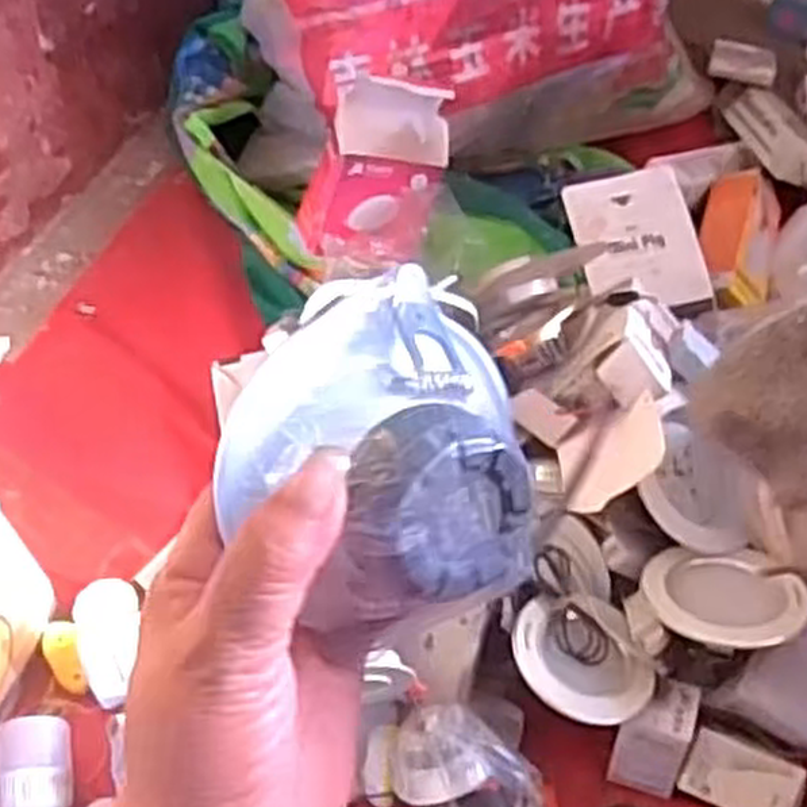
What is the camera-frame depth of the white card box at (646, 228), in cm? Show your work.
Opposite edges: (635, 170), (678, 309)
Actual size across the view ~ 12.5 cm
Apparent size = sqrt((678 - 635)**2 + (309 - 170)**2) = 145 px
Focal length ~ 1070 px
Distance = focal length * actual size / apparent size = 1070 * 12.5 / 145 = 92.2 cm
